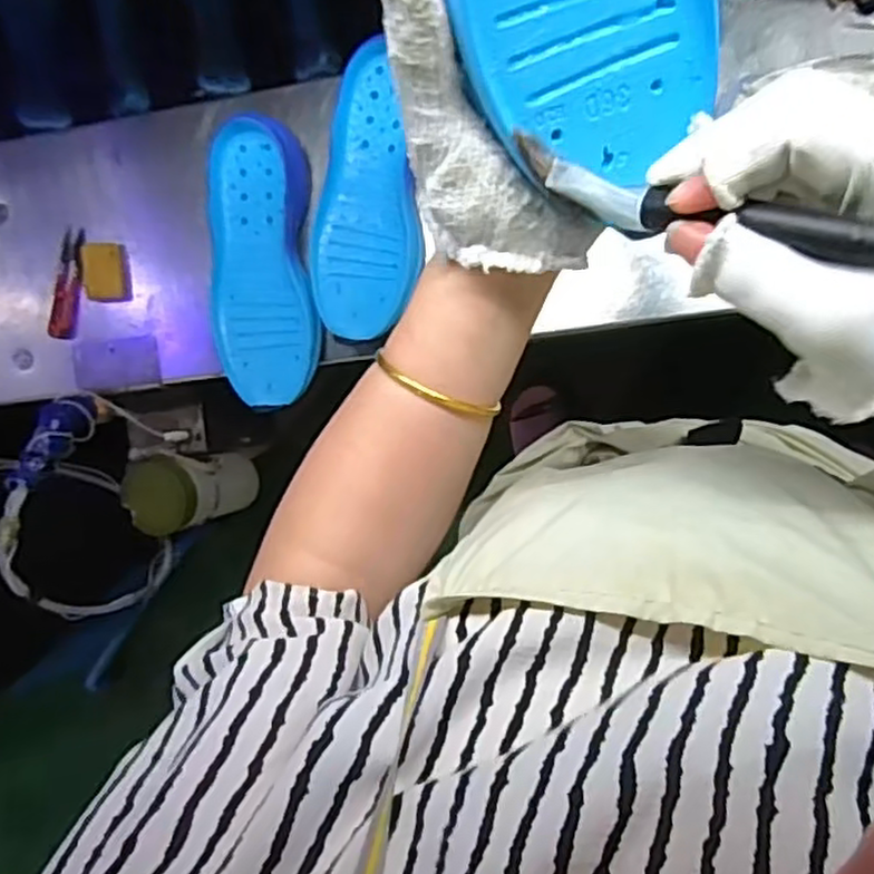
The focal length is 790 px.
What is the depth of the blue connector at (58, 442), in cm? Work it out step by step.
Edges: (7, 483), (97, 403)
Real size ≈ 10.3 cm
Apparent size = √((97 − 7)² + (483 − 403)²) = 120 px
Depth = focal length × real size ÷ apparent size = 790 × 10.3 ÷ 120 = 67.8 cm
